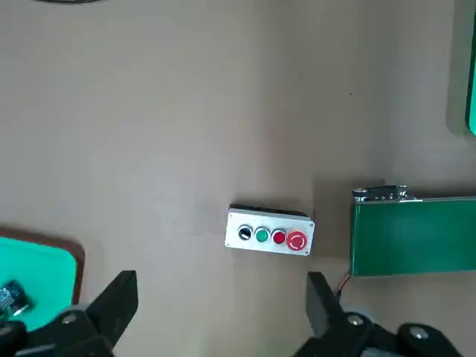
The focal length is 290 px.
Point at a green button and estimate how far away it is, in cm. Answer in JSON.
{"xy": [262, 236], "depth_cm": 55.5}
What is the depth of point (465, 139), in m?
0.610
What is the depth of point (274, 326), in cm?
67.4
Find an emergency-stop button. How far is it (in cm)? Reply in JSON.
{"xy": [296, 241], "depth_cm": 54.9}
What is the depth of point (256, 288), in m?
0.656
